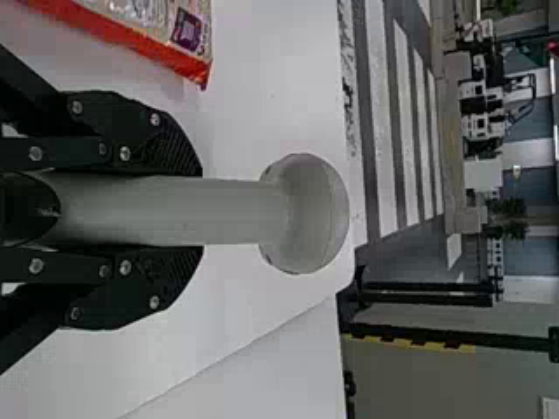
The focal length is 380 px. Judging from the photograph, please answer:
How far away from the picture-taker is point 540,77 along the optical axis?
1185.8cm

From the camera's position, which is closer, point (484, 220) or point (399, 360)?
point (399, 360)

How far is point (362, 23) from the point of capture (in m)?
3.062

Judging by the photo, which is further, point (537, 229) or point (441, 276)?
point (537, 229)

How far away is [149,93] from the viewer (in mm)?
321

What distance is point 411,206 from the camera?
13.633ft

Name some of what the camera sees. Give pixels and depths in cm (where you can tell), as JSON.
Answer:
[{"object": "red-edged bag", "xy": [154, 35], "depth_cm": 27.8}, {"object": "scanner", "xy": [303, 215]}]

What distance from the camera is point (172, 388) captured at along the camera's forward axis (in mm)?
366

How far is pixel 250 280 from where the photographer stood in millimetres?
426

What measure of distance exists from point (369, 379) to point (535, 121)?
13821 mm

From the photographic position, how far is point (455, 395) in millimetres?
2047

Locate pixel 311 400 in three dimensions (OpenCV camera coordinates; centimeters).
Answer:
(5.1, 29.5, 58.2)

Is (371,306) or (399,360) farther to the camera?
(371,306)

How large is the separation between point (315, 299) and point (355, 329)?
1115 millimetres

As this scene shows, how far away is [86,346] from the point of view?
0.276 meters

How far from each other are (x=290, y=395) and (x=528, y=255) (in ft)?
49.881

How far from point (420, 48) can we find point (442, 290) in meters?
3.923

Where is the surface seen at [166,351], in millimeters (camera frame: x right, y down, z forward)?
(-93, 119, 328)
